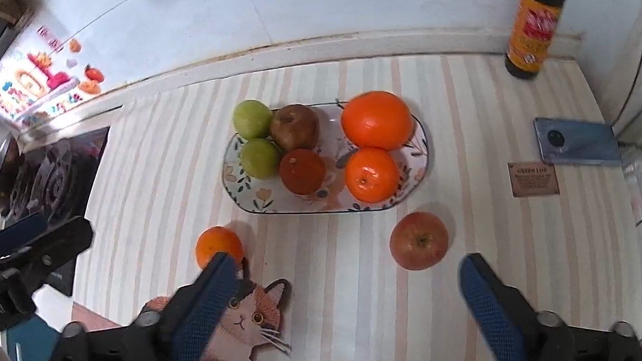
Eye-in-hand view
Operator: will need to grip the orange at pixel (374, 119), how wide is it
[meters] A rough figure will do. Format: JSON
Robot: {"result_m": 0.08}
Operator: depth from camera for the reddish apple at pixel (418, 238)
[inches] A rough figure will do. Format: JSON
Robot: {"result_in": 11}
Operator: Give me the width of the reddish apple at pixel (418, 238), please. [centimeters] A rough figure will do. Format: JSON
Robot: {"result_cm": 6}
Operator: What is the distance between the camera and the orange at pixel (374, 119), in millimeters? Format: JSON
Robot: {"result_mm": 332}
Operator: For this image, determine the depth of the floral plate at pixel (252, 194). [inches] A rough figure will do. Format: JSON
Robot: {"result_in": 15}
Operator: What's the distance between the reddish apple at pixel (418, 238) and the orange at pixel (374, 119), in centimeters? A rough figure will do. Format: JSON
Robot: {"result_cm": 14}
